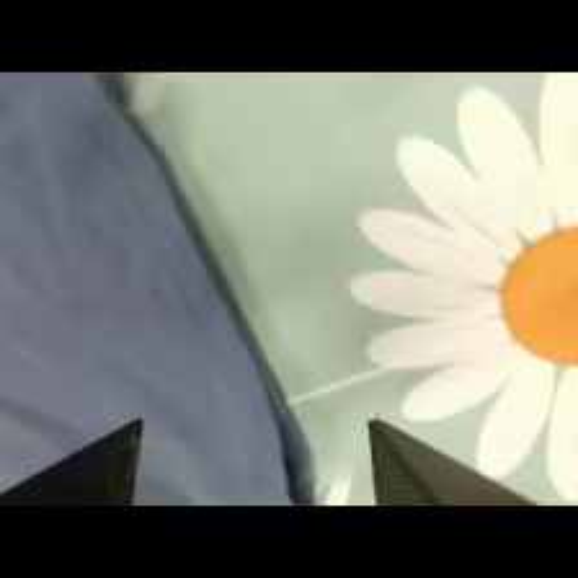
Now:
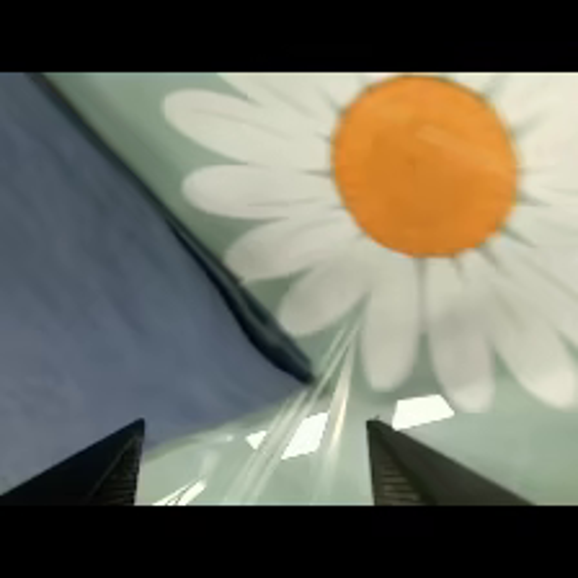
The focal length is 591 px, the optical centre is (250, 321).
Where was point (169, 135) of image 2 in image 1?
[357, 241]
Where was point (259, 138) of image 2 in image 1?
[440, 255]
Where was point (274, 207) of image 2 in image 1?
[436, 310]
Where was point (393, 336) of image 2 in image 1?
[515, 431]
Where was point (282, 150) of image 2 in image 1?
[457, 267]
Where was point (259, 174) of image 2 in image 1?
[431, 282]
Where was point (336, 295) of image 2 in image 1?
[471, 389]
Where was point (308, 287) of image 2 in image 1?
[446, 380]
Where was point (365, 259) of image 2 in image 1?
[506, 362]
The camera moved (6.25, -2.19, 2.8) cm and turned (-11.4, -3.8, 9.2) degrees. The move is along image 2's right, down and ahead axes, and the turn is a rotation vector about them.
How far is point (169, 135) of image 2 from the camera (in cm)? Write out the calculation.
Match in image 1: (357, 241)
Lens distortion: small
Corrected for the turn = (357, 241) rotated by (11.4, 3.8, -9.2) degrees = (380, 94)
Parallax in x = 380 - 169 = 211 px
Pixels from centre = 380 - 250 = 130 px
Depth = (focal length * move right - pixels from centre * move ahead) / parallax = (591 * 6.25 - 130 * 2.8) / 211 = (3693.75 - 364) / 211 = 3329.75 / 211 = 15.8 cm
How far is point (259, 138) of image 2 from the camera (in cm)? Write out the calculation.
Match in image 1: (440, 255)
Lens distortion: small
Corrected for the turn = (440, 255) rotated by (11.4, 3.8, -9.2) degrees = (471, 93)
Parallax in x = 471 - 259 = 212 px
Pixels from centre = 471 - 250 = 221 px
Depth = (focal length * move right - pixels from centre * move ahead) / parallax = (591 * 6.25 - 221 * 2.8) / 212 = (3693.75 - 618.8) / 212 = 3074.95 / 212 = 14.5 cm
